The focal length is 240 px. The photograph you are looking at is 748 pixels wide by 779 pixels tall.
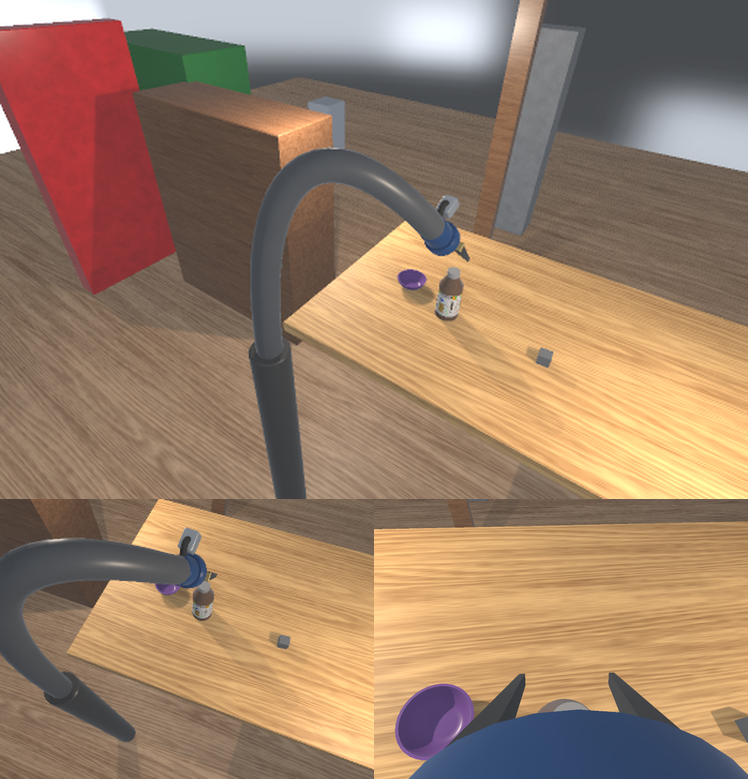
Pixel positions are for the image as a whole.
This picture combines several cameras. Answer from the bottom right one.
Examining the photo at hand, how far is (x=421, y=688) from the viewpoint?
29.1 cm

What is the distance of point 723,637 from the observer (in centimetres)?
37.0

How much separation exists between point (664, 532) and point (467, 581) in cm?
40.1

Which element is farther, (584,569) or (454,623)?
(584,569)

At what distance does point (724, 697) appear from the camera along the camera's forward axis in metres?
0.320

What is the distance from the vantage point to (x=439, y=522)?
1.742m

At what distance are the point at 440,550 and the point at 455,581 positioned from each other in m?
0.082

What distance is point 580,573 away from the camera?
41.2cm

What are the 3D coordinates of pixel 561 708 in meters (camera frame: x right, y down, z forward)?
(0.000, 0.047, 0.160)

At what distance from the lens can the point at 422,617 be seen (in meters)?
0.341

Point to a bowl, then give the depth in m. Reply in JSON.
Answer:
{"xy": [432, 720], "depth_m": 0.270}

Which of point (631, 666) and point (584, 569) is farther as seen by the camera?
point (584, 569)

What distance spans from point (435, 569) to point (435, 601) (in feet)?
0.222

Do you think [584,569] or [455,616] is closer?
[455,616]

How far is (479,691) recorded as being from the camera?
0.968 feet

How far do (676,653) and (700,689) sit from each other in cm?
5.7

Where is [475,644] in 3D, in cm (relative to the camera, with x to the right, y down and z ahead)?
(-11.8, 0.8, 32.6)

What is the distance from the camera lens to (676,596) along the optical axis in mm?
405
